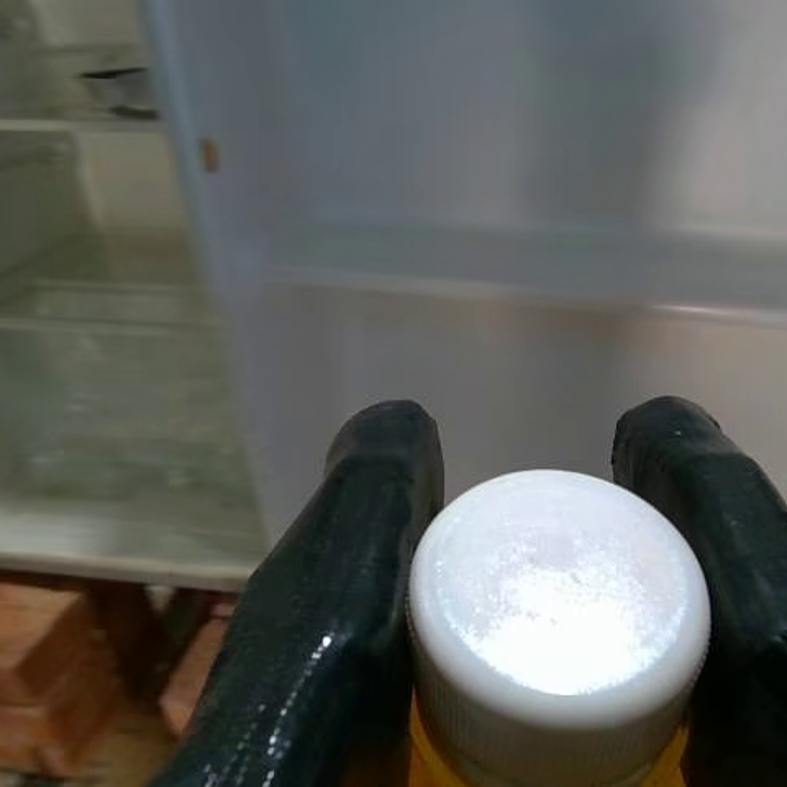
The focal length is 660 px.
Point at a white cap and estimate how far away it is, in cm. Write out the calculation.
Location: (558, 605)
Opposite edges: (412, 628), (707, 628)
Size in the image = 707 - 412 = 295 px
Actual size ≈ 2.7 cm
Distance from the camera = focal length × actual size / size in the image = 660 × 2.7 / 295 = 6.0 cm
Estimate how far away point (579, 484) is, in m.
0.070
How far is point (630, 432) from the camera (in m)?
0.094
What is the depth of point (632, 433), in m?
0.094
